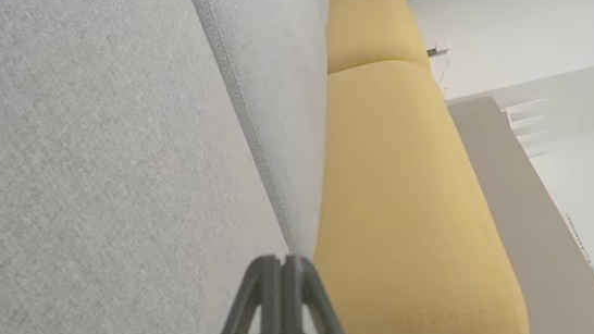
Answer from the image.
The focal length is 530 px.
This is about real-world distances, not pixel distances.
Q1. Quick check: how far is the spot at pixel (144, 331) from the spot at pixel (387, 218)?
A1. roughly 32.8 in

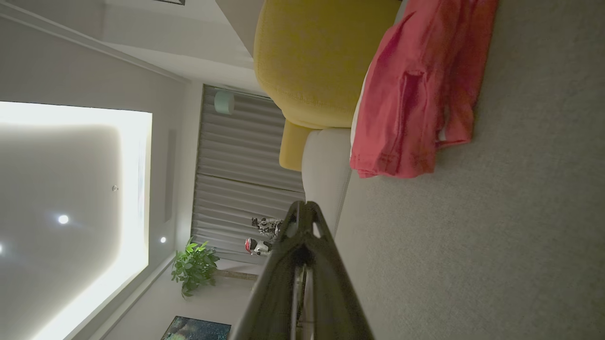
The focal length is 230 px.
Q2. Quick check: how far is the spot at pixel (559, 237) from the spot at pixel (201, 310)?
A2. roughly 147.3 in

